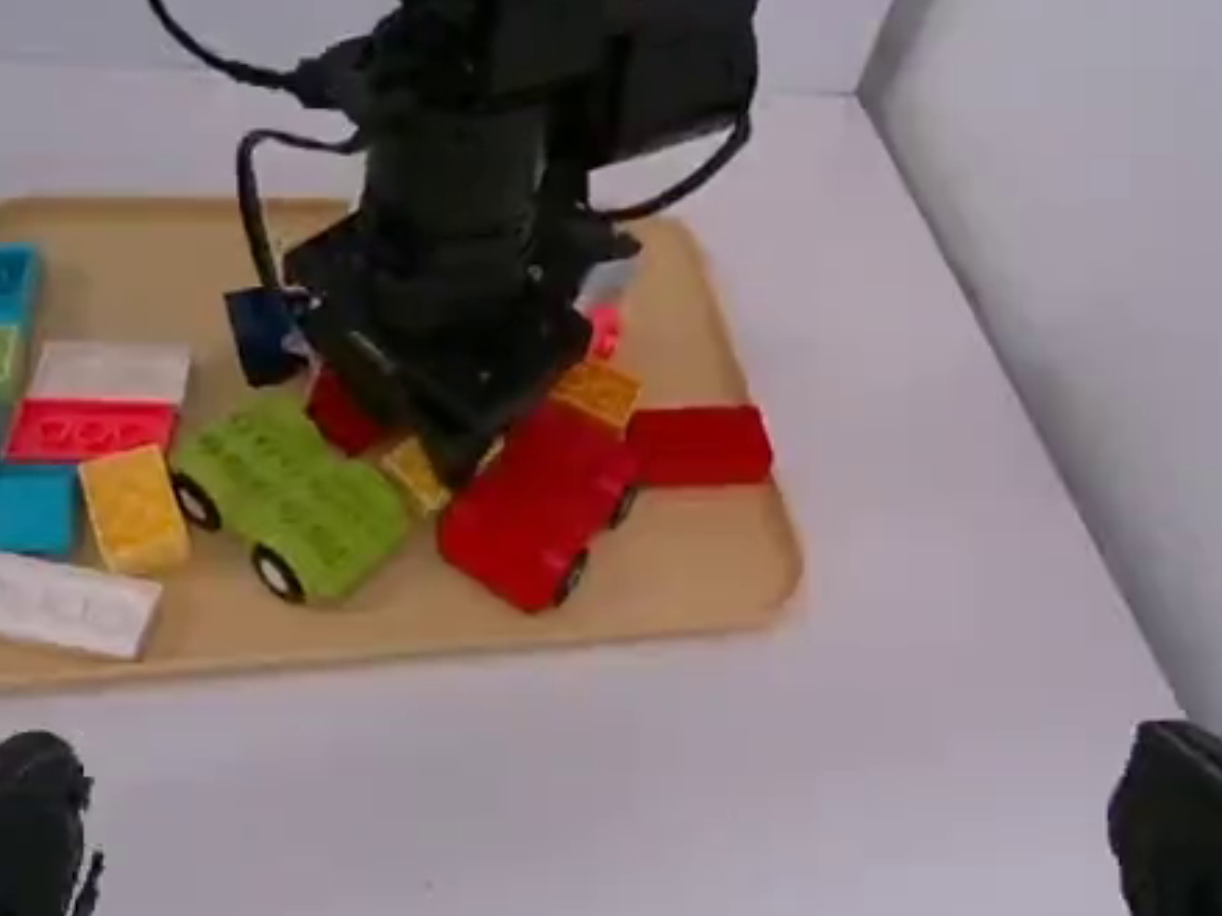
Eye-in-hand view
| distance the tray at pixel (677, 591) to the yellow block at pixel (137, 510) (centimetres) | 22.9 |
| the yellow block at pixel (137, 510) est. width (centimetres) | 3.4 |
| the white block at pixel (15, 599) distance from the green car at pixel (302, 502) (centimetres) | 11.2 |
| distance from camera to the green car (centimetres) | 45.1 |
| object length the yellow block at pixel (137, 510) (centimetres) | 5.3 |
